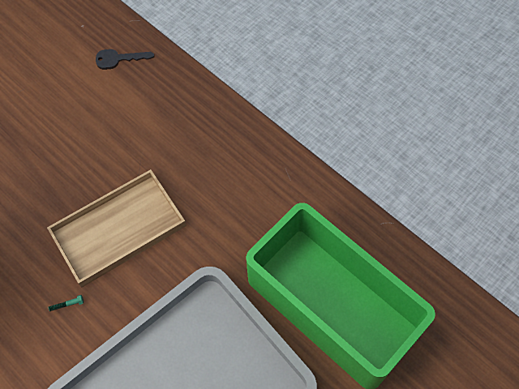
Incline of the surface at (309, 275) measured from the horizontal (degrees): 0
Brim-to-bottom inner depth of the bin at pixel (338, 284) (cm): 4.0
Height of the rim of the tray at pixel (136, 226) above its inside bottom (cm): 0.8
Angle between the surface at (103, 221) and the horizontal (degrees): 0
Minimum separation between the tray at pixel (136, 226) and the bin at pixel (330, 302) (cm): 6.2
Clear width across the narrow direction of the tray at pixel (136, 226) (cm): 4.9
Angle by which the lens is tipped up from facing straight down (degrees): 26
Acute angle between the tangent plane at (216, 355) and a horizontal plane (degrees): 0
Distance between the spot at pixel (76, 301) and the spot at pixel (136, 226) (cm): 7.1
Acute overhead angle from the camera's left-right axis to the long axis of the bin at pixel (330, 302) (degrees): 43
